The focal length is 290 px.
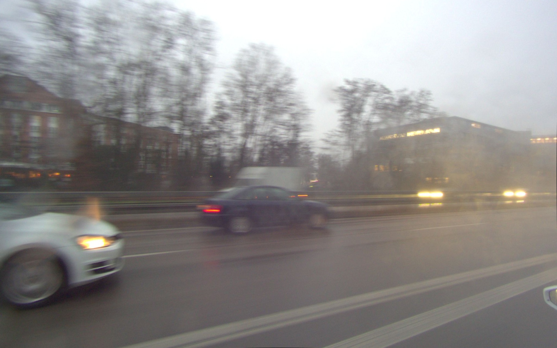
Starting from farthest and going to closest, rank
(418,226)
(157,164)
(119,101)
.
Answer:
1. (157,164)
2. (119,101)
3. (418,226)

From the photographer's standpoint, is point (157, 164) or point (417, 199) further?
point (157, 164)

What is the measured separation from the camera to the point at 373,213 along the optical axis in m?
14.1

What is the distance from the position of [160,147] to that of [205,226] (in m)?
28.7

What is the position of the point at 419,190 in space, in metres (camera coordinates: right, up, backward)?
(8.11, -0.79, -16.61)

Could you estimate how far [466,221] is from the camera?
11042mm

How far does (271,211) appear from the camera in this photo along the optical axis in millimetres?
8467

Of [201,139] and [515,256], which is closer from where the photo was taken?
[515,256]

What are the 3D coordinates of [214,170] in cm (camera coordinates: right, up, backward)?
(-841, 69, -3615)

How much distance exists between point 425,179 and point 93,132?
4573cm

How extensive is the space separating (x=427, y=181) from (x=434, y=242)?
43129 mm

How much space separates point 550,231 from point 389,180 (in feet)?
164

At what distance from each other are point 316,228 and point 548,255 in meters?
5.37

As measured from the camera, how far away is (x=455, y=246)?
6533mm

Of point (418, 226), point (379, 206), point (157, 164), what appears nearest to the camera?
point (418, 226)

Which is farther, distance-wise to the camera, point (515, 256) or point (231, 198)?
point (231, 198)

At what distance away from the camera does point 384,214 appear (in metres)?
13.9

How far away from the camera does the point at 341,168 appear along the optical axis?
38461 millimetres

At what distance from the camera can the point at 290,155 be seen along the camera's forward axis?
1734 inches

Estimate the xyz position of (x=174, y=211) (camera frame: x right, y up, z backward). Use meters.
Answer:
(-2.68, -0.86, -7.20)

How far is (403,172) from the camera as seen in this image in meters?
42.6

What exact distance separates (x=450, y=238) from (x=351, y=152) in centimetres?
3762

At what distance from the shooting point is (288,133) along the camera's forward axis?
36460 millimetres
